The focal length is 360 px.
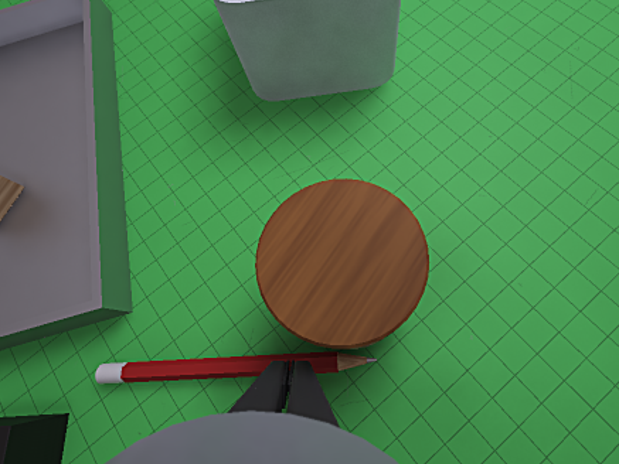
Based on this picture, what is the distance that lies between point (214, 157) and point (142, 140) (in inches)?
1.99

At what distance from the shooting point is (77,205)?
21.4 cm

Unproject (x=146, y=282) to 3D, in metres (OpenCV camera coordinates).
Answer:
(-0.086, 0.027, 0.195)

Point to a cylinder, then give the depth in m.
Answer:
(342, 263), 0.122 m

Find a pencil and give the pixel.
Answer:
(220, 367)

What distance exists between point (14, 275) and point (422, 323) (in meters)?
0.22

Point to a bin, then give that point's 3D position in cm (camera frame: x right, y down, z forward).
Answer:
(310, 20), at (0.1, -10.0, 16.7)

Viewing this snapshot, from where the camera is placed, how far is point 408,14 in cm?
22.5

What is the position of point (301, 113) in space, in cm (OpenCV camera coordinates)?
(-0.5, -7.1, 21.4)

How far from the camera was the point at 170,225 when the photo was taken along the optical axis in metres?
0.20

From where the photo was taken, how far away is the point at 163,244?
201mm

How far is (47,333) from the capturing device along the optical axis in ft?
0.61

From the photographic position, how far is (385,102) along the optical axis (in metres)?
0.21

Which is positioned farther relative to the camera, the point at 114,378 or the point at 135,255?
the point at 135,255

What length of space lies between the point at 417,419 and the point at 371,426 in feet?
0.07

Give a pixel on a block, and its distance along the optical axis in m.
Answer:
[12, 453], 0.151 m

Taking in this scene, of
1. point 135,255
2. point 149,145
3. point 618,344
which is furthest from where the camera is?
point 149,145

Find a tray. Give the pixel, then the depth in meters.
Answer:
(50, 164), 0.227 meters

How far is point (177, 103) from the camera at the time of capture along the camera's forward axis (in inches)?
9.09

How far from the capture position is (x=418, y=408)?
0.512ft

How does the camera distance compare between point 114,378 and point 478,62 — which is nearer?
point 114,378

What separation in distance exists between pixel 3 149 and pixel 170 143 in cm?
11.1
